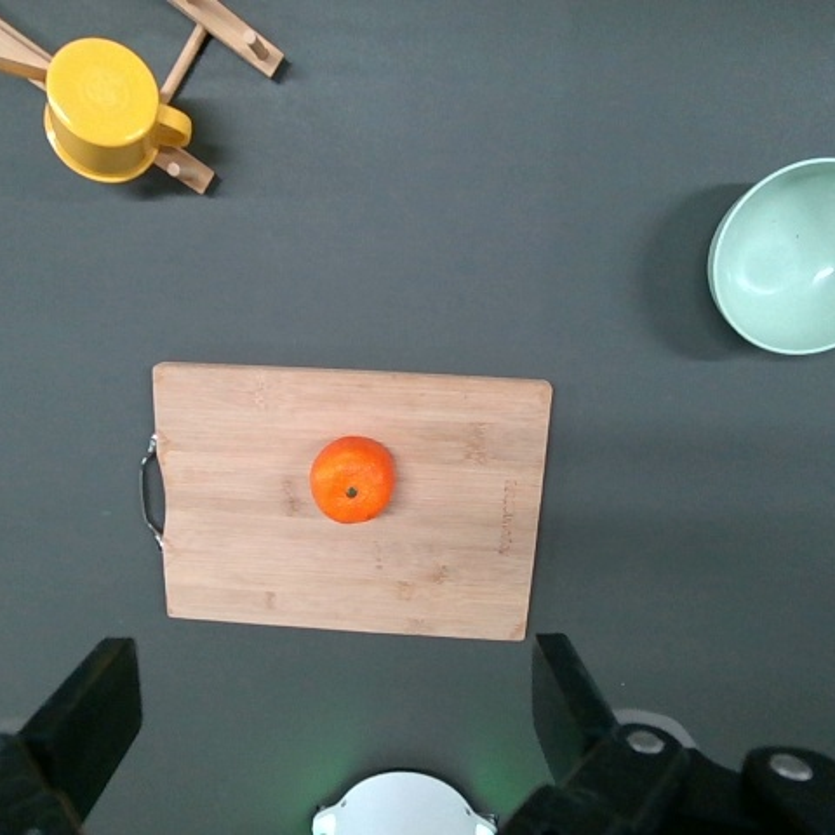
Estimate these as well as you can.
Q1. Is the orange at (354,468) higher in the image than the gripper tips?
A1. yes

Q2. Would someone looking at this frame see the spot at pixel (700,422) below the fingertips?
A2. no

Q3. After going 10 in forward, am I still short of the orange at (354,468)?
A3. yes

